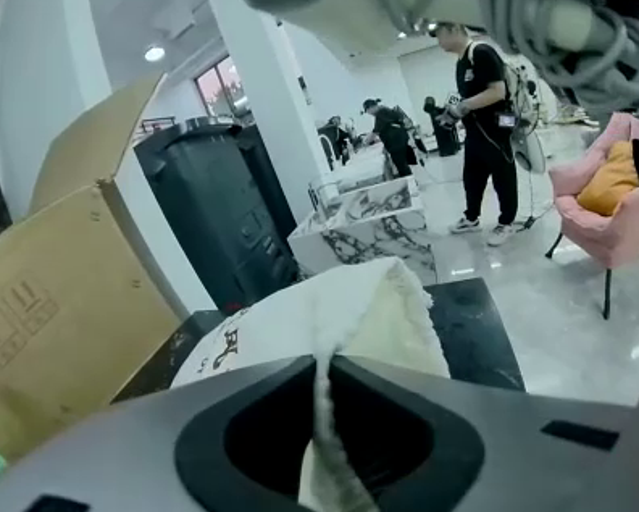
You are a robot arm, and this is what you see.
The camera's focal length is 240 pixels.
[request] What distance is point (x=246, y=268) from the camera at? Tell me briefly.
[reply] I'd say 984 mm.
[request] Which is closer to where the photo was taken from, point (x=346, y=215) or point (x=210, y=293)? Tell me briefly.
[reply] Point (x=210, y=293) is the nearer one.
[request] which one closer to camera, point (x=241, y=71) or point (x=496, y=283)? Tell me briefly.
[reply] That's point (x=241, y=71).
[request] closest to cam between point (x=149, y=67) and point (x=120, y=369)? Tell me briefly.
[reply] Point (x=120, y=369) is nearer the lens.
